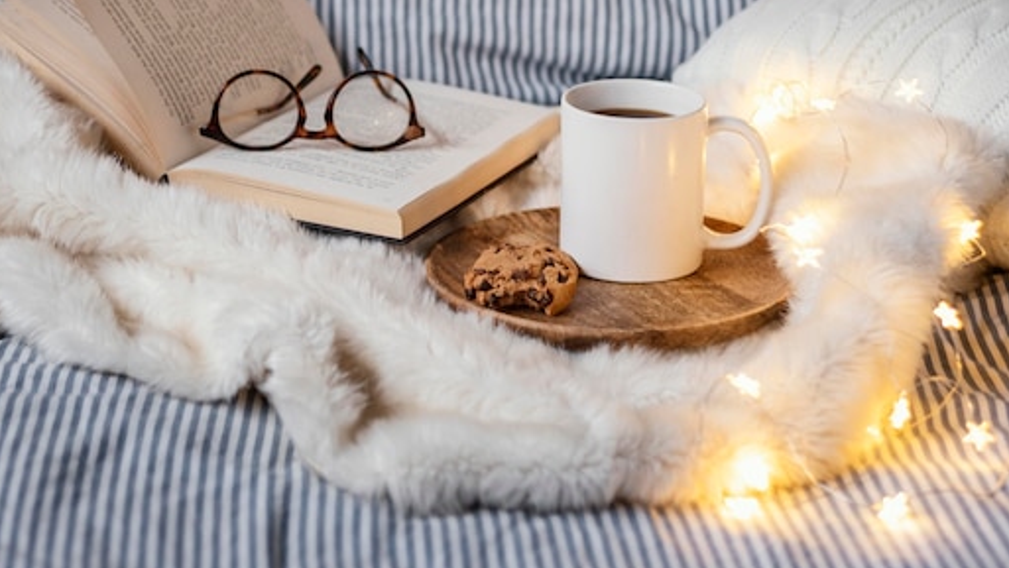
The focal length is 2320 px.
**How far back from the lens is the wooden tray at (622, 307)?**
1.14 meters.

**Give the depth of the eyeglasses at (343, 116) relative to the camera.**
1.36 meters.

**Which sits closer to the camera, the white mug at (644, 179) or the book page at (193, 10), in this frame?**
The white mug.

